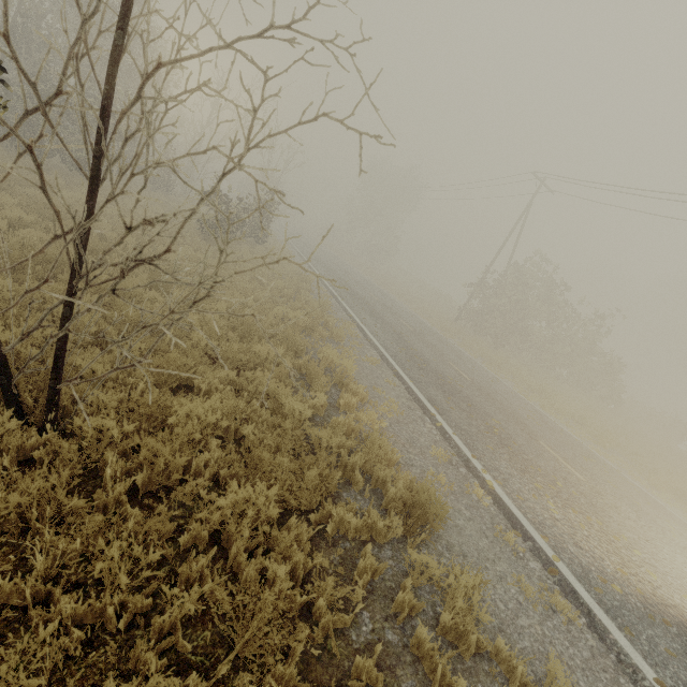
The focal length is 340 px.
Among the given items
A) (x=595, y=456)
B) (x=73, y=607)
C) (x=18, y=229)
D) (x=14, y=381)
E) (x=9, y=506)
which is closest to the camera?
(x=73, y=607)

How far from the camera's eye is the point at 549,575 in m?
5.18

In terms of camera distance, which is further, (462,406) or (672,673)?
(462,406)

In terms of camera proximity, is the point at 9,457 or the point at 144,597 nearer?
the point at 144,597

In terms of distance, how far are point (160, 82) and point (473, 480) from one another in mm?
25023

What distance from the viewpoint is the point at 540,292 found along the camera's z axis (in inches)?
960

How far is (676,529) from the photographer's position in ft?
27.6

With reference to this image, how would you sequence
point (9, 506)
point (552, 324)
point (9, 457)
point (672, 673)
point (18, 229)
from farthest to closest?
point (552, 324), point (18, 229), point (672, 673), point (9, 457), point (9, 506)

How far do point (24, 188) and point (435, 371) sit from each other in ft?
49.9

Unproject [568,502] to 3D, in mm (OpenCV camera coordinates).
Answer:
(4703, 3334, 7184)

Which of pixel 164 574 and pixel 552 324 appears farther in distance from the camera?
pixel 552 324

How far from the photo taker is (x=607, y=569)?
5648 millimetres

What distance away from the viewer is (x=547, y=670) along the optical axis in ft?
12.5

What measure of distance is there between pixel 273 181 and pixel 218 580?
32580 mm

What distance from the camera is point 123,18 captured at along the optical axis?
8.99 ft

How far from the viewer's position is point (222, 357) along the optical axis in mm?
6953

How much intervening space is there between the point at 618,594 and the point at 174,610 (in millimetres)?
6265

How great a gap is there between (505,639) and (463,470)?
3.22 m

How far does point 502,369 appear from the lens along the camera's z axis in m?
19.3

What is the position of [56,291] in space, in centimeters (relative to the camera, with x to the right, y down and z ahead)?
(-554, -101, 663)
